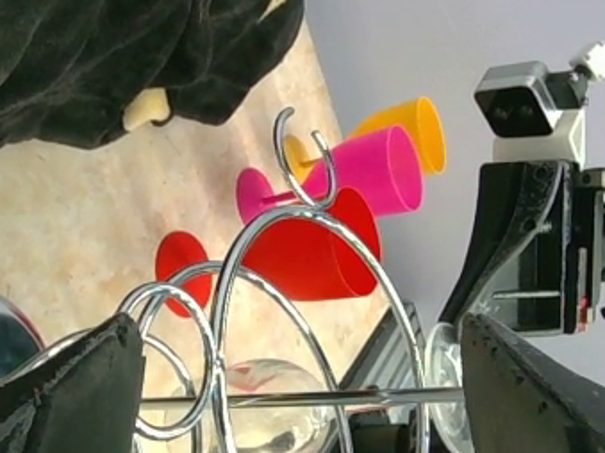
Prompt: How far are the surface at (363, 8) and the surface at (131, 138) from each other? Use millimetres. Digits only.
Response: 486

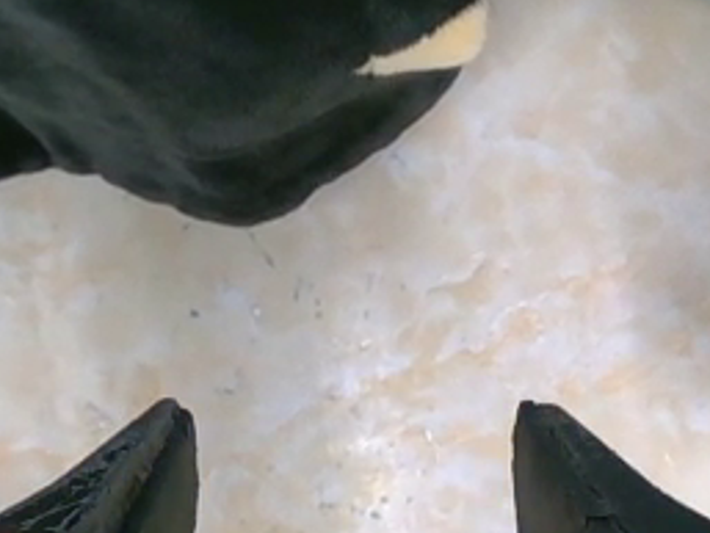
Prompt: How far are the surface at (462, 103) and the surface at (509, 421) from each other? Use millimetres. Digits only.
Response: 126

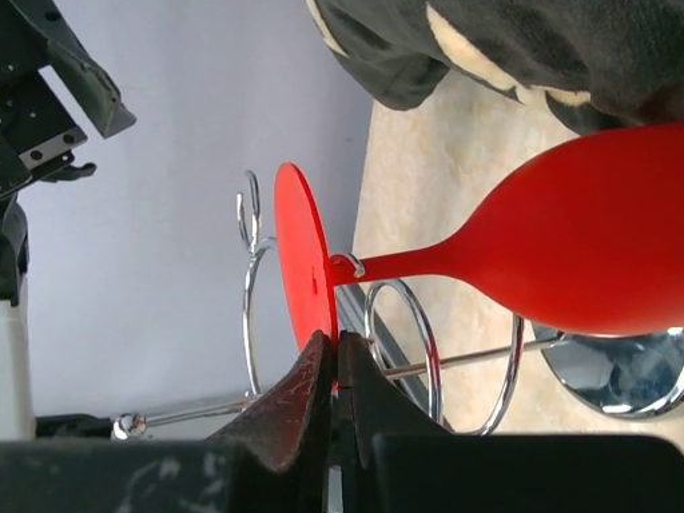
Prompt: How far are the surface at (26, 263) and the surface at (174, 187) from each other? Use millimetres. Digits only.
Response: 319

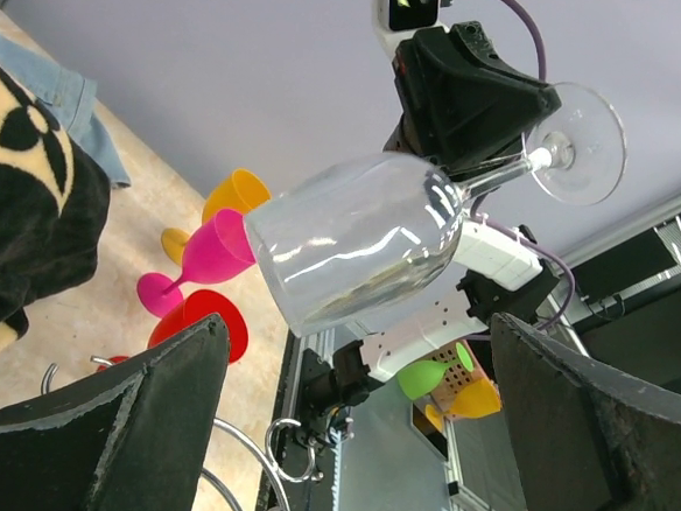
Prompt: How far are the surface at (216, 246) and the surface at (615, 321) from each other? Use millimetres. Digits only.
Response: 5135

